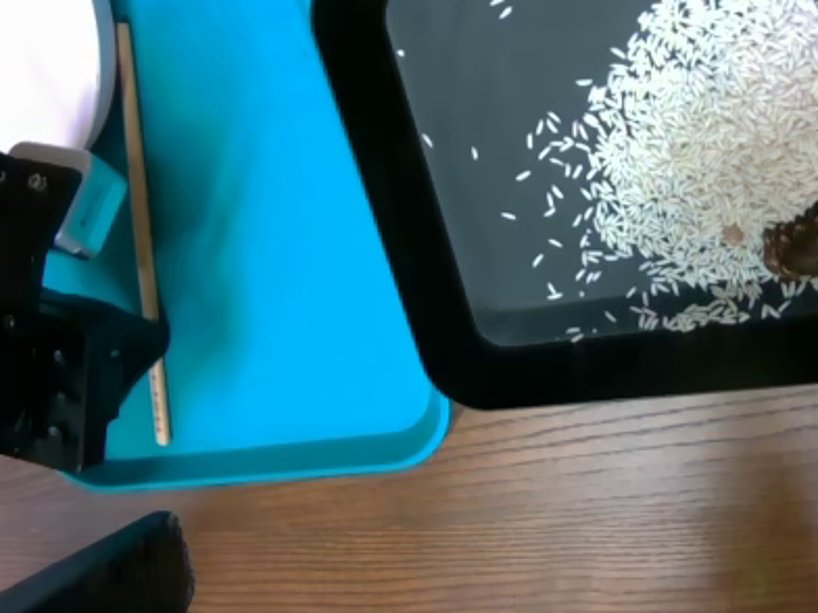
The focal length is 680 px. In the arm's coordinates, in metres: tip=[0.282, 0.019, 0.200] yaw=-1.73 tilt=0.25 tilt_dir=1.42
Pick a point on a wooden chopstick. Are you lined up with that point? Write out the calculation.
Wooden chopstick: at (136, 174)
Spot straight below the gripper: (636, 187)
Gap right in the image ≈ -0.244 m
Gap up in the image ≈ -0.010 m
Image right, in the arm's axes = (cos(yaw), sin(yaw)) = (cos(-1.73), sin(-1.73)) = (-0.159, -0.987)
Image up, in the arm's axes = (-sin(yaw), cos(yaw)) = (0.987, -0.159)
Move = gap right · image right + gap up · image up = -0.244 · (-0.159, -0.987) + (-0.010) · (0.987, -0.159) = (0.029, 0.242) m
Goal = tip + move = (0.282, 0.019) + (0.029, 0.242) = (0.311, 0.261) m
Length of the move = √(0.029² + 0.242²) = 0.244 m
Lined up (within 0.02 m)? 0.244 ≥ 0.02, so no
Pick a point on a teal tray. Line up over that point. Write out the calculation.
Teal tray: at (309, 401)
Spot straight below the gripper: (636, 187)
Gap right in the image ≈ -0.166 m
Gap up in the image ≈ -0.132 m
Image right, in the arm's axes = (cos(yaw), sin(yaw)) = (cos(-1.73), sin(-1.73)) = (-0.159, -0.987)
Image up, in the arm's axes = (-sin(yaw), cos(yaw)) = (0.987, -0.159)
Move = gap right · image right + gap up · image up = -0.166 · (-0.159, -0.987) + (-0.132) · (0.987, -0.159) = (-0.104, 0.185) m
Goal = tip + move = (0.282, 0.019) + (-0.104, 0.185) = (0.178, 0.204) m
Length of the move = √((-0.104)² + 0.185²) = 0.212 m
Already lined up (within 0.02 m)? 0.212 ≥ 0.02, so no
